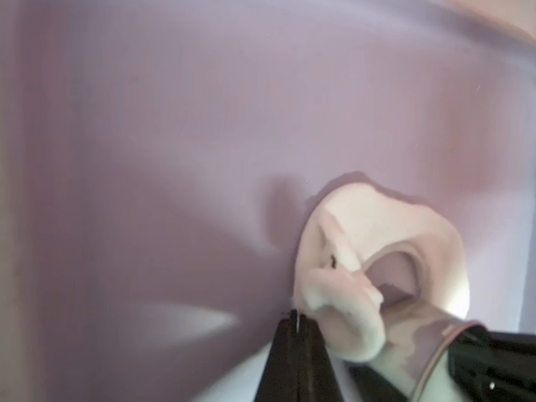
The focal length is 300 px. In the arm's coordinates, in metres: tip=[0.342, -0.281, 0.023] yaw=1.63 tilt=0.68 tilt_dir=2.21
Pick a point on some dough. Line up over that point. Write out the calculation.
Dough: at (332, 275)
Spot straight below the gripper: (280, 322)
Offset right in the image ≈ 0.014 m
Offset up in the image ≈ 0.016 m
Image right, in the arm's axes = (cos(yaw), sin(yaw)) = (cos(1.63), sin(1.63)) = (-0.059, 0.998)
Image up, in the arm's axes = (-sin(yaw), cos(yaw)) = (-0.998, -0.059)
Move = offset right · image right + offset up · image up = 0.014 · (-0.059, 0.998) + 0.016 · (-0.998, -0.059) = (-0.017, 0.013) m
Goal = tip + move = (0.342, -0.281) + (-0.017, 0.013) = (0.325, -0.268) m
Length of the move = √((-0.017)² + 0.013²) = 0.021 m
Lined up to begin with (within 0.02 m)? 0.021 ≥ 0.02, so no
